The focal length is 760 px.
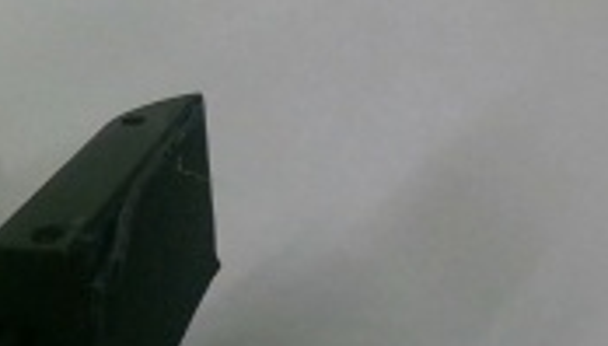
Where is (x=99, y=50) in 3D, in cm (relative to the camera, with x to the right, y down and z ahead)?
(-4.0, -2.4, 15.5)

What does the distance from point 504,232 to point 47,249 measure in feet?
0.33

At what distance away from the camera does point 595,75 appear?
0.548 ft

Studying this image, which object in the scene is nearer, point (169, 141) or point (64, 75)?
point (169, 141)

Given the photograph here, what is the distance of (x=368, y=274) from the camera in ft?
0.46

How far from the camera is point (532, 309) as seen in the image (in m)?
0.14

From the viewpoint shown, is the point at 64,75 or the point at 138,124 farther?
the point at 64,75

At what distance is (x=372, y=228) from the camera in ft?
0.47

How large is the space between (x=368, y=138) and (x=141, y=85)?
0.04 m

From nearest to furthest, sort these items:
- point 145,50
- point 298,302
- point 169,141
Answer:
1. point 169,141
2. point 298,302
3. point 145,50

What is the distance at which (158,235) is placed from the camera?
0.261 feet

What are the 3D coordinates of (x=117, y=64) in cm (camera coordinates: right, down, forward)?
(-3.6, -2.1, 15.4)

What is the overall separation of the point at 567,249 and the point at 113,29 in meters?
0.10

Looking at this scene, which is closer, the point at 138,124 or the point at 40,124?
the point at 138,124

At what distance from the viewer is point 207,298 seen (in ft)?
0.44

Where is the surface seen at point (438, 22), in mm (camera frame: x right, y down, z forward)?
(31, -34, 169)

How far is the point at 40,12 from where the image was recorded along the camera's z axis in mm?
158

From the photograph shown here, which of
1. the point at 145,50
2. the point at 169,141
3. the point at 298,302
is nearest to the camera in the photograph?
the point at 169,141

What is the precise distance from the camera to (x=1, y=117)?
14.5 cm

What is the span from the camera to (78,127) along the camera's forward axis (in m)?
0.15

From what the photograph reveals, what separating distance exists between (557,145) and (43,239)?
0.385 ft

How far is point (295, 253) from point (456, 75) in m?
0.06
